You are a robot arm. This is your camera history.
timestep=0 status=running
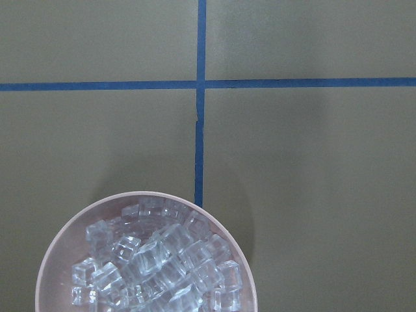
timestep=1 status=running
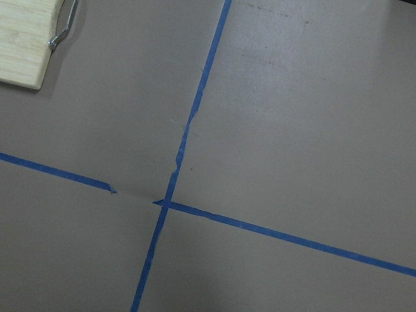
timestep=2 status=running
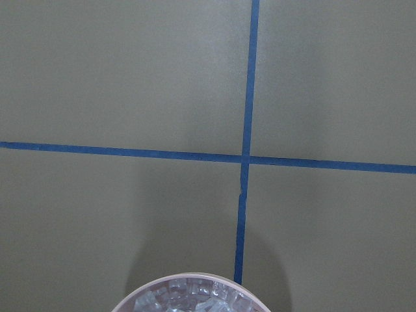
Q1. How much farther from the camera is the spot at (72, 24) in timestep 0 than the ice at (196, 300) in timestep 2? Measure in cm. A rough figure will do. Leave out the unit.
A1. 6

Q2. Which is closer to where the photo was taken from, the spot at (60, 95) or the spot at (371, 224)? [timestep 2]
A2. spot at (371, 224)

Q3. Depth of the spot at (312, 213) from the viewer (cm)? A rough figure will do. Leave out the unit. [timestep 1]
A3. 44

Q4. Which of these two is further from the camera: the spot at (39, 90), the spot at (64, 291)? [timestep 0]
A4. spot at (39, 90)

